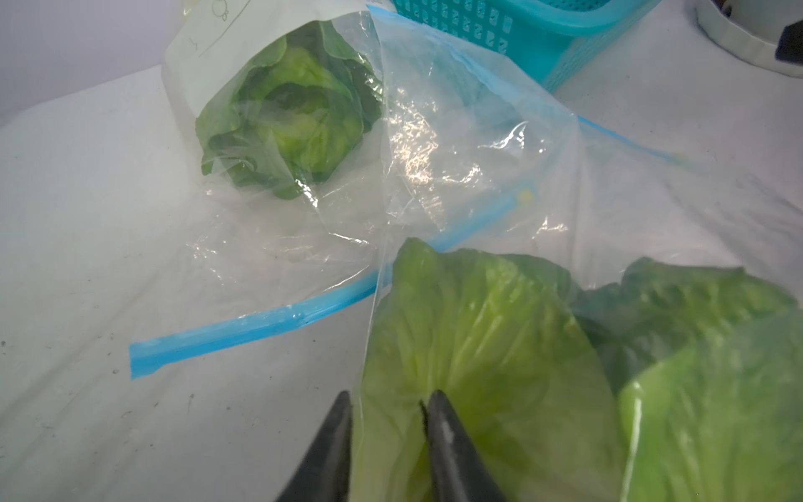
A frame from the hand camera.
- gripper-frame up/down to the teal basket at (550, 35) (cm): up by 12
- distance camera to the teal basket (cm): 16
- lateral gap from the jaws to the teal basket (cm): right by 9
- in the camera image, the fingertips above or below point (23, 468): above
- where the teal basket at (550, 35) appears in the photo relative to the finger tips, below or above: above
